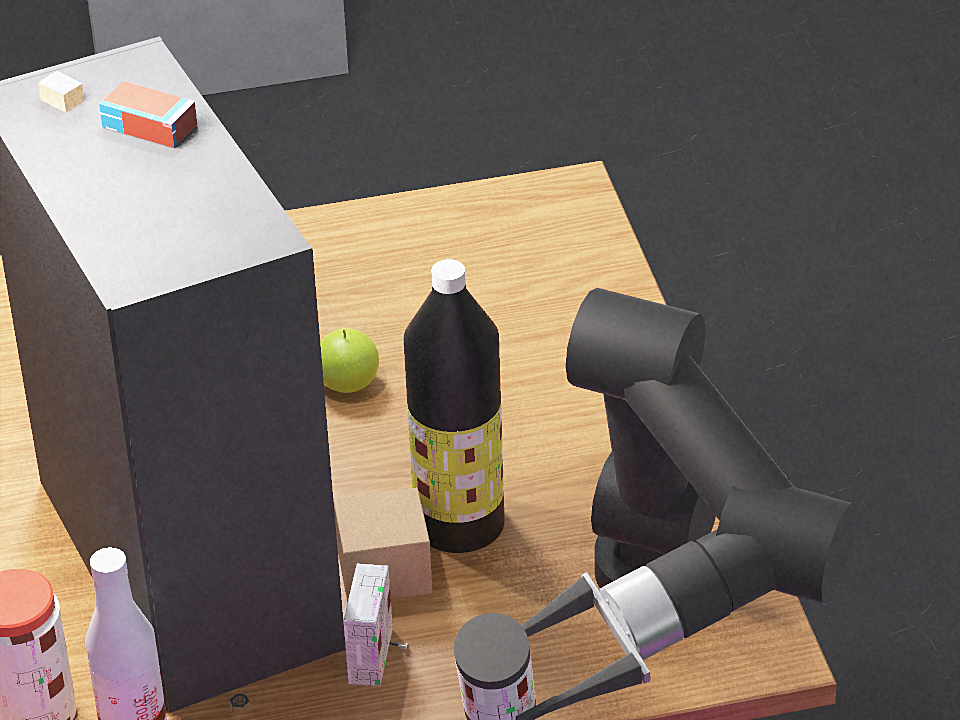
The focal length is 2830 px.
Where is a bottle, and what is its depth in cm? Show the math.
Position in the image: (121, 647)
Edges: (85, 641), (153, 631)
Span in pixels = √((153 - 85)² + (641 - 631)²) = 69 px
Real span ≈ 5.9 cm
Depth = focal length · real span / span in pixels = 2830 · 5.9 / 69 = 242.0 cm
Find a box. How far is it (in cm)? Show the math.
Position in the image: (385, 539)
Edges: (338, 551), (428, 539)
Span in pixels = √((428 - 338)² + (551 - 539)²) = 91 px
Real span ≈ 8.4 cm
Depth = focal length · real span / span in pixels = 2830 · 8.4 / 91 = 261.2 cm
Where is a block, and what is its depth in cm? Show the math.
Position in the image: (61, 91)
Edges: (40, 81), (81, 101)
Span in pixels = √((81 - 40)² + (101 - 81)²) = 46 px
Real span ≈ 4.0 cm
Depth = focal length · real span / span in pixels = 2830 · 4.0 / 46 = 246.1 cm
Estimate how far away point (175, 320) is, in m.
2.303
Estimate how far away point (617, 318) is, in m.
2.415
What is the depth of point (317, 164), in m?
4.449
